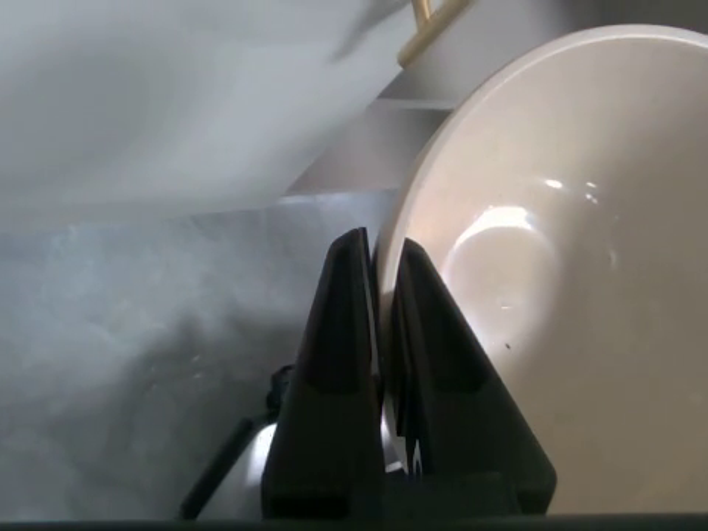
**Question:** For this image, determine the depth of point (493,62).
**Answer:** Approx. 22.9 inches

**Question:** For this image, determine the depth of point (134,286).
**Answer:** Approx. 28.7 inches

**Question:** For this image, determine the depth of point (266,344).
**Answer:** Approx. 32.0 inches

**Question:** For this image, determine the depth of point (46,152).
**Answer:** Approx. 14.3 inches

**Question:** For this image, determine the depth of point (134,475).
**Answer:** Approx. 28.0 inches

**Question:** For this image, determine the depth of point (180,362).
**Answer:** Approx. 29.5 inches

